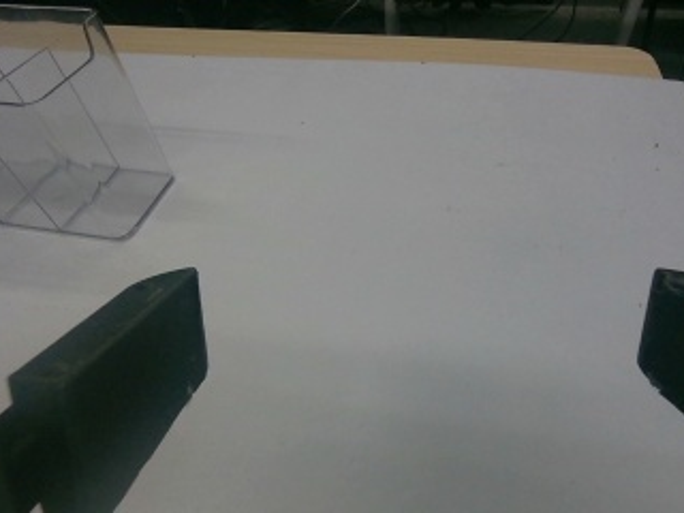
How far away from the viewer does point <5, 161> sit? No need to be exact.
Approximately 9 inches.
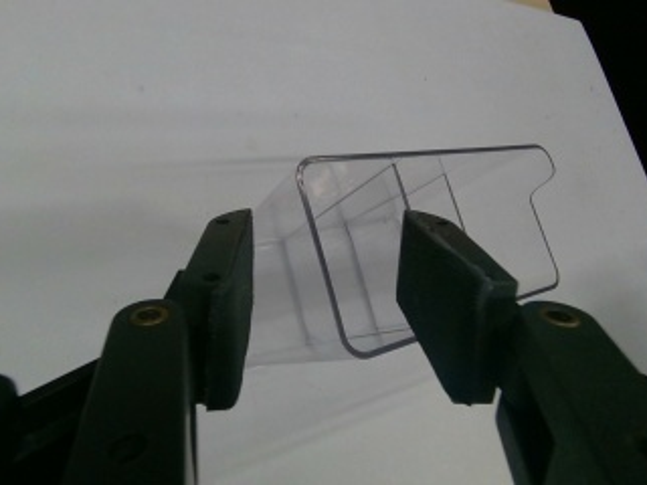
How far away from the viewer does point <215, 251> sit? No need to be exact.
Approximately 3 inches.
